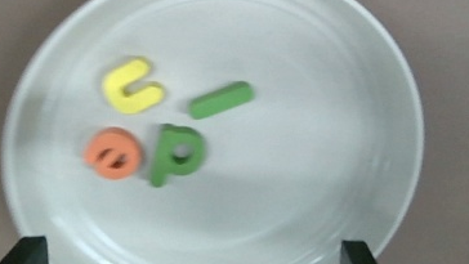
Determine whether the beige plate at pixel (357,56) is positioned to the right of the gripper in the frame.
yes

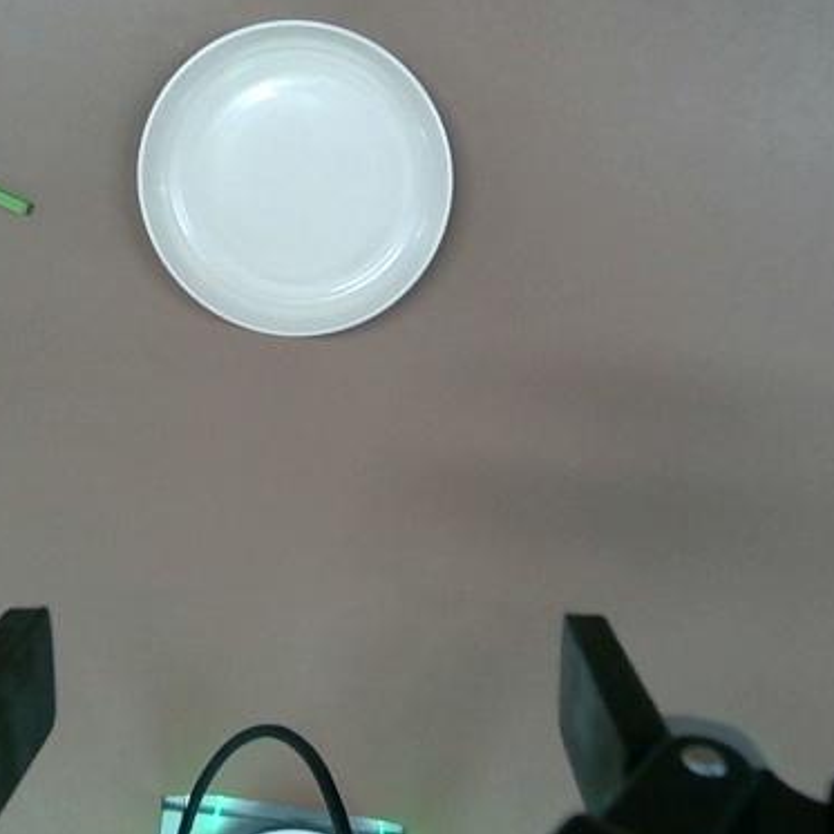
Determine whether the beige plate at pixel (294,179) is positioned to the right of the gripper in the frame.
no

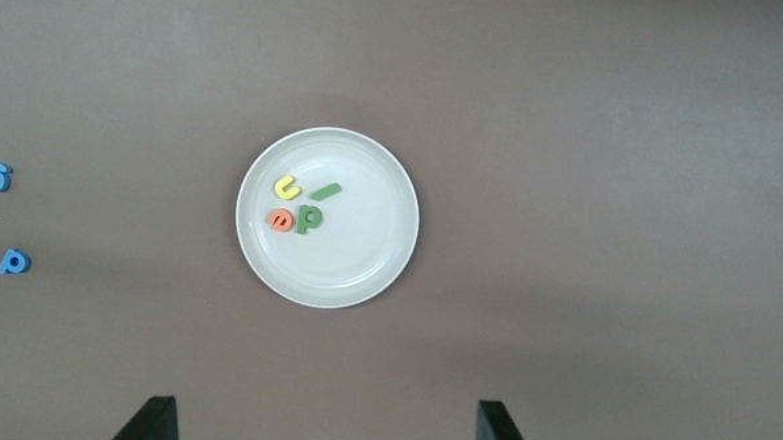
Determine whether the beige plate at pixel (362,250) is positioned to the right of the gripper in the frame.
yes

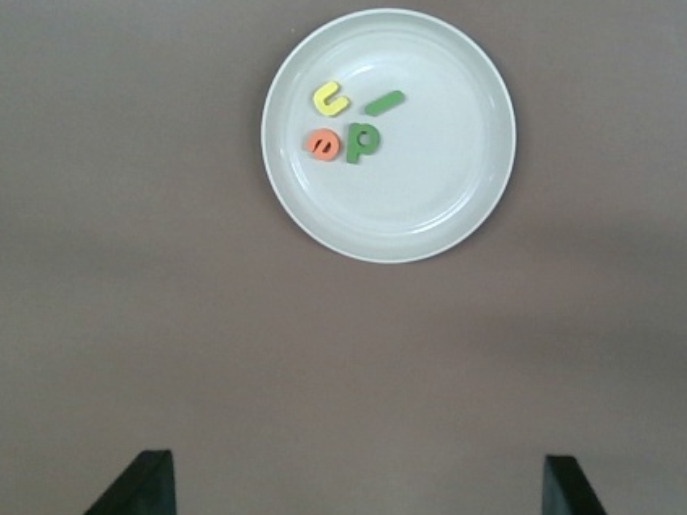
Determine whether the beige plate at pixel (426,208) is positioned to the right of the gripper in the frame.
yes

